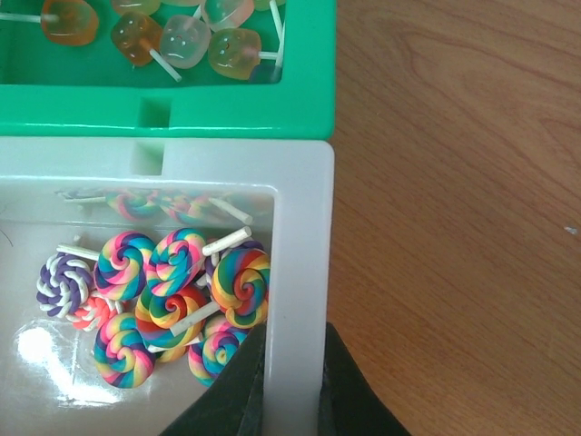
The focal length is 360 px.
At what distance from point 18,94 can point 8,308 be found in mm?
106

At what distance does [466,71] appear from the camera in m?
0.147

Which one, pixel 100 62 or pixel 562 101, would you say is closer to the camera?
pixel 562 101

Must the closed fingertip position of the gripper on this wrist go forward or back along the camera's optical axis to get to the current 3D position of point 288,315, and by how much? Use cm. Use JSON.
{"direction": "back", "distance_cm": 2.0}

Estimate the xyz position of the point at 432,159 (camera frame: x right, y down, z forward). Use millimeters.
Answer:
(57, -23, 143)

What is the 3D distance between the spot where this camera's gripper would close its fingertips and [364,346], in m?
0.050

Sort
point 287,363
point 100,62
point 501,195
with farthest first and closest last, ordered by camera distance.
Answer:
point 100,62, point 501,195, point 287,363

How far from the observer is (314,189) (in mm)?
79

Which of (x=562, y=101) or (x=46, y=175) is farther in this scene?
(x=562, y=101)

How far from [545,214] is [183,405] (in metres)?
0.157

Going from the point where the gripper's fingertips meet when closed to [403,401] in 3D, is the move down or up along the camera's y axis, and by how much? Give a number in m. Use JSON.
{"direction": "down", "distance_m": 0.034}

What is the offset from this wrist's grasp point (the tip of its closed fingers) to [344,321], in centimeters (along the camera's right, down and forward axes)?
(1.9, 0.6, 4.1)

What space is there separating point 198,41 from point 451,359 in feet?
0.537

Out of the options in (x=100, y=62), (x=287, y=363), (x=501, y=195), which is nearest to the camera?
(x=287, y=363)

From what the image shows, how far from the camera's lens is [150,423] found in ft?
0.450

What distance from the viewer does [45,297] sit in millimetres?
145

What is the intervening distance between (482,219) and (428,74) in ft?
0.210

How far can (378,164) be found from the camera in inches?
5.68

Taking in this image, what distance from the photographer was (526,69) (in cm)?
14.4

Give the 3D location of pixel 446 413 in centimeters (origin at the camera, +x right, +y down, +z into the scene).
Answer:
(5.6, 7.1, 12.8)

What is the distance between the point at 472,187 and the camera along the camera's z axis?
5.48 inches

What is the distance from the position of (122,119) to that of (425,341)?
12.4cm

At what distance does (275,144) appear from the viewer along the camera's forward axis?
0.082m

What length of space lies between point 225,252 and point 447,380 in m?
0.094

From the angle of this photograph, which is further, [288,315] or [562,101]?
[562,101]

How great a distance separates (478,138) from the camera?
14.2 centimetres

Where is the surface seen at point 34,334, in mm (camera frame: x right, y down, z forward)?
(-107, 49, 146)
